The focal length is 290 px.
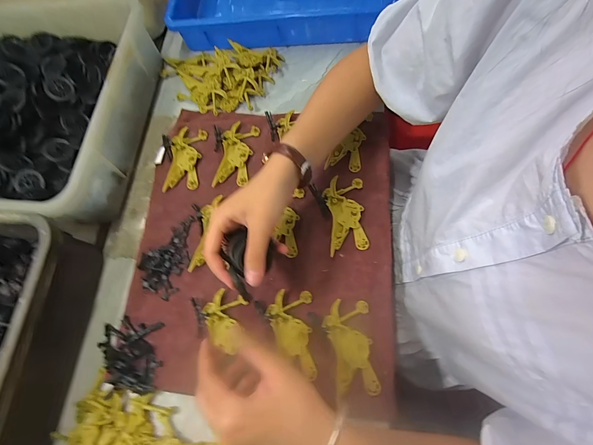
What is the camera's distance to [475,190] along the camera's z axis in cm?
22.5

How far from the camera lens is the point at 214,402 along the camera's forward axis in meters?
0.219

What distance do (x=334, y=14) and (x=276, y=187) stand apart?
321mm

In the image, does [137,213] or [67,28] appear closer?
[137,213]

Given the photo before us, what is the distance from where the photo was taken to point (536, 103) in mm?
183

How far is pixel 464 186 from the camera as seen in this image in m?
0.233

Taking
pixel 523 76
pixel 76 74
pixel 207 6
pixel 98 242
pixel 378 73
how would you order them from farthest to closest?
pixel 207 6 → pixel 76 74 → pixel 98 242 → pixel 378 73 → pixel 523 76

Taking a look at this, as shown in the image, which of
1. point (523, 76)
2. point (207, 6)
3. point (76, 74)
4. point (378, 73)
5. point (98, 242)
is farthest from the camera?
point (207, 6)

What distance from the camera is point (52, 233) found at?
325mm

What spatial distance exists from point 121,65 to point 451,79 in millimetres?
413

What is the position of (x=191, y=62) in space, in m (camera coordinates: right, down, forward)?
(-0.181, -0.276, 0.494)

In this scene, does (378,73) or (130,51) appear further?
(130,51)

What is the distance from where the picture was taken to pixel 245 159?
1.391 feet

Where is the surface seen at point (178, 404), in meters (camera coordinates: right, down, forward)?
(-0.139, 0.215, 0.339)

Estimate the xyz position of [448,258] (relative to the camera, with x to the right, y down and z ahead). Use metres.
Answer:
(0.134, 0.032, 0.253)

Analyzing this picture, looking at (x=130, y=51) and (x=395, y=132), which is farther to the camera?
(x=395, y=132)

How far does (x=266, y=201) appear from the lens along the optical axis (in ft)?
0.921

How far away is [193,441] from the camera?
31.9cm

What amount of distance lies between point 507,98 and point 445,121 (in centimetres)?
6.3

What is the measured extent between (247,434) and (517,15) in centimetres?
34.1

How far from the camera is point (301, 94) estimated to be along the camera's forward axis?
46.3cm

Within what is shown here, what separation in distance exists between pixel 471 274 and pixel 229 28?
49.4 centimetres

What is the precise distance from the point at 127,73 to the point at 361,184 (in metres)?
0.371
